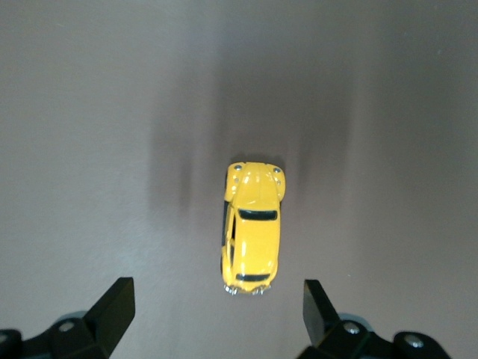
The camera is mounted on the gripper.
1. Work out how far the gripper fingertips are from the yellow beetle car at (x=255, y=194). I need it in cm.
7.4 centimetres
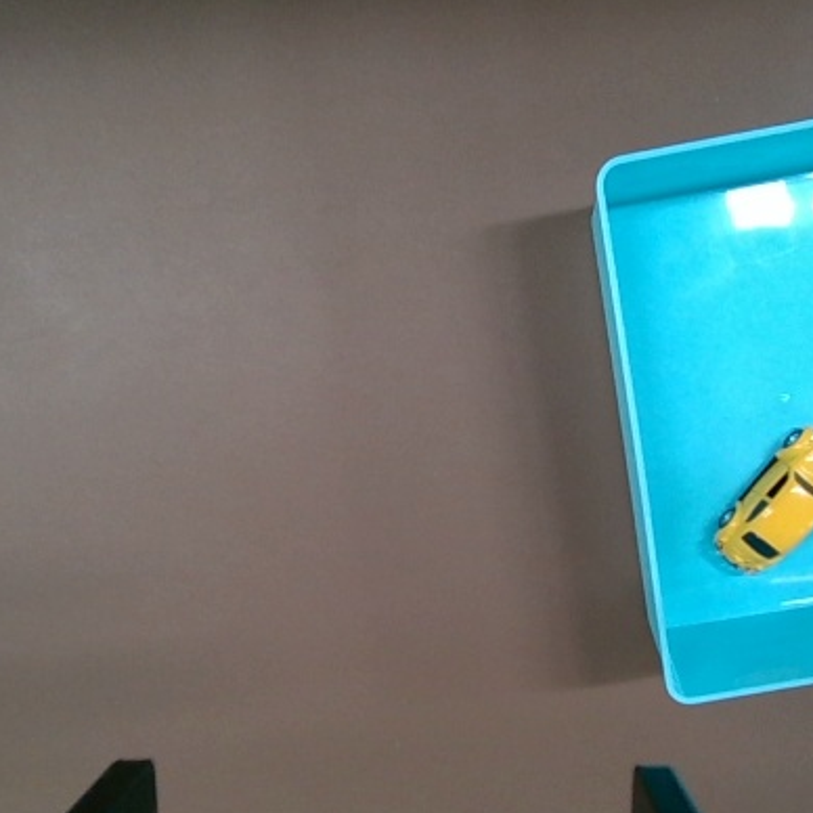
2. Work out how far the gripper fingertips are from the yellow beetle car at (x=782, y=506). I need it in cm.
44.1 centimetres
